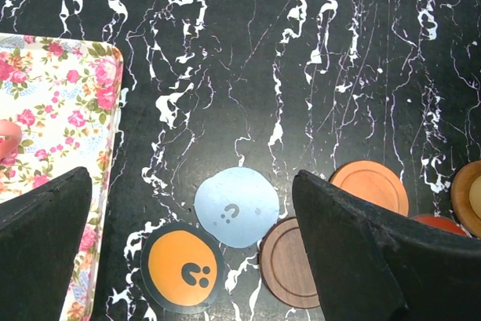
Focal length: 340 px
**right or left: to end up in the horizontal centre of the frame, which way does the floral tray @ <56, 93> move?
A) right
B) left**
A

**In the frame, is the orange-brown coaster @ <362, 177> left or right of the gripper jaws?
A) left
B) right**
B

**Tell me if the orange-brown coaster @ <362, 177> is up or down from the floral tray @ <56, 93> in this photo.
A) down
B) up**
A

